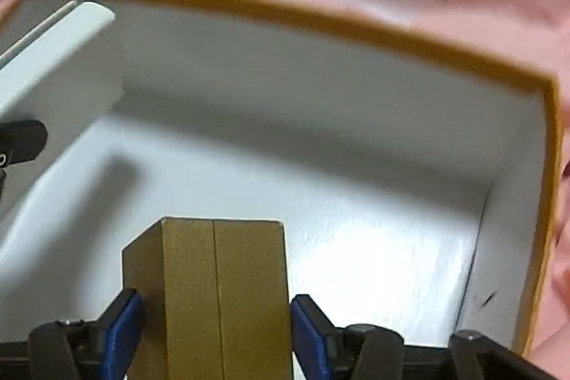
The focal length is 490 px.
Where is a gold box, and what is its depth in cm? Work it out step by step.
Position in the image: (210, 282)
Edge pixels: (145, 313), (288, 305)
Apparent size = √((288 − 145)² + (313 − 305)²) = 143 px
Real size ≈ 4.0 cm
Depth = focal length × real size / apparent size = 490 × 4.0 / 143 = 13.7 cm
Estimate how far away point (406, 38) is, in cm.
19.3
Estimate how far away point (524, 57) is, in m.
0.28
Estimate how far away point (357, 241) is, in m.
0.27
